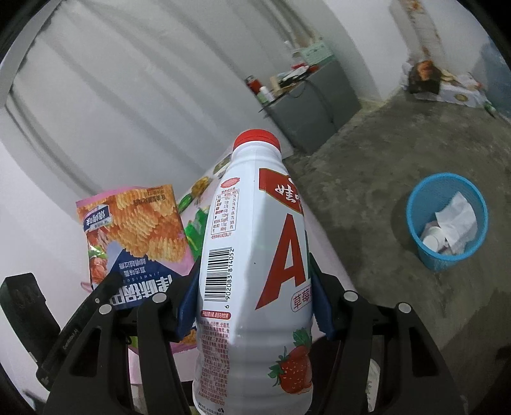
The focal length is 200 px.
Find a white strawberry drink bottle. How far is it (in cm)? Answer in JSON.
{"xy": [252, 271], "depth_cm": 7.9}
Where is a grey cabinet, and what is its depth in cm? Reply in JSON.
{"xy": [313, 105], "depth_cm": 98.6}
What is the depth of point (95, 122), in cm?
87.6
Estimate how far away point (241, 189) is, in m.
0.101
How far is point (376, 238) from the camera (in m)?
0.625
